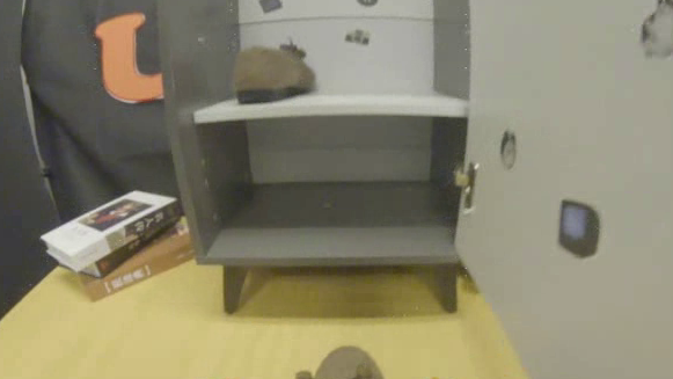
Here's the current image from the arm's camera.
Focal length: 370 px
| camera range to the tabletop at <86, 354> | 413 mm |
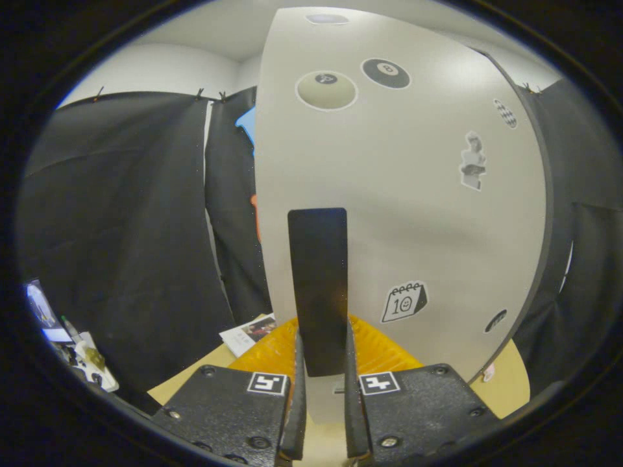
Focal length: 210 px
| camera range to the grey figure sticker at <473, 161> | 156 mm |
